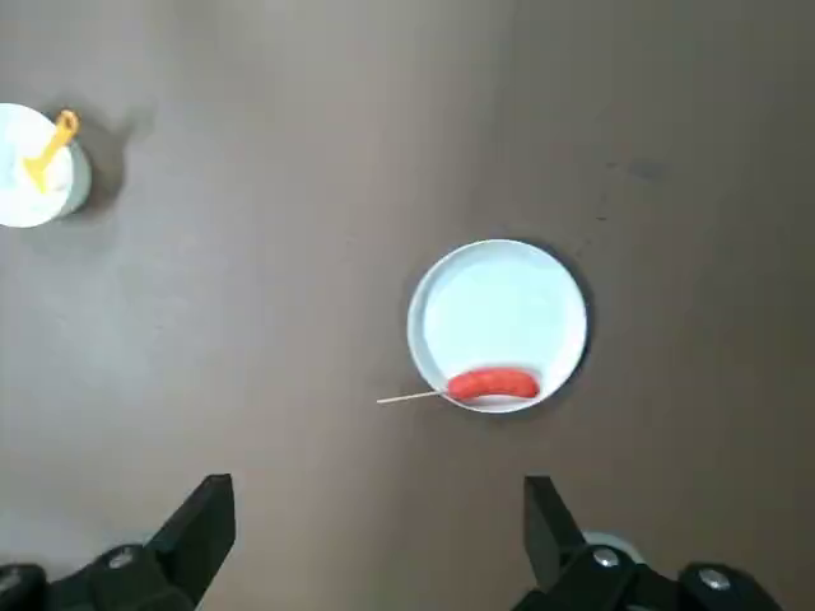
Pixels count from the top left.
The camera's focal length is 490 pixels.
What's the left-right and up-down distance between where the gripper is pointing and the white plate at (497, 307)? A rough figure will do. The offset is 101 millimeters right and 12 millimeters up.
how far do the fingers have to go forward to get to the white plate at (497, 307)
A rough figure will do. That'd be 374 millimeters.
